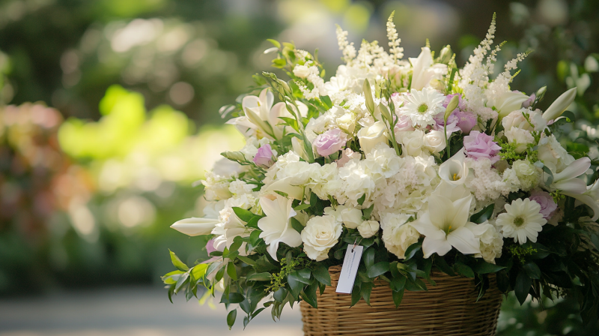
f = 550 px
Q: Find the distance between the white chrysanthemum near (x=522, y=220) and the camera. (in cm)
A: 75.0 cm, roughly.
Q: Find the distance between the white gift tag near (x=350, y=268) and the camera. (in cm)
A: 74.6 cm, roughly.
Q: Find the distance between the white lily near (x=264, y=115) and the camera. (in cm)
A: 94.0 cm, roughly.
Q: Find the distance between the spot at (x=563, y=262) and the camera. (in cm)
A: 78.1 cm, roughly.
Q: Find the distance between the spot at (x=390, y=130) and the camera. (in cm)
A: 81.8 cm, roughly.
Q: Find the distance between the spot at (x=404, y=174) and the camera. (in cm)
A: 76.2 cm, roughly.
